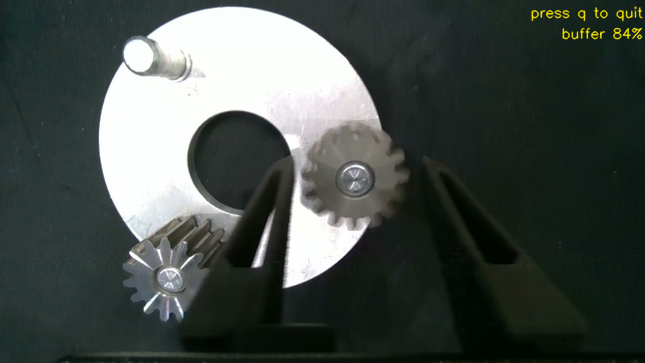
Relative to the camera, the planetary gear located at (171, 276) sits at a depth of 0.14 m.
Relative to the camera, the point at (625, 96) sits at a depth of 0.15 m.
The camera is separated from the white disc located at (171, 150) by 0.16 m.
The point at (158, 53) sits 0.12 m from the camera.
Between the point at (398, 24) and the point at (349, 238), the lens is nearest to the point at (398, 24).
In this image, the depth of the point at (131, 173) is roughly 0.16 m.
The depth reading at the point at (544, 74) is 0.15 m.
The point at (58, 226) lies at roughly 0.18 m from the camera.
